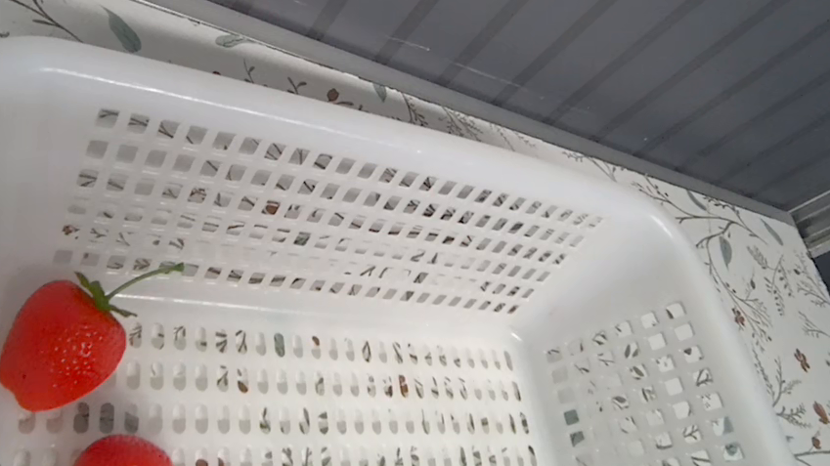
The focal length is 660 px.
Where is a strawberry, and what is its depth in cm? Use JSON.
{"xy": [65, 344], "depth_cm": 23.4}
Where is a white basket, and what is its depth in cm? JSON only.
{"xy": [437, 335], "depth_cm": 35.7}
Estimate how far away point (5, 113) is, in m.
0.203
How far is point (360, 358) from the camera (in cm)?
32.7
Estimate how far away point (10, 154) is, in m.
0.216
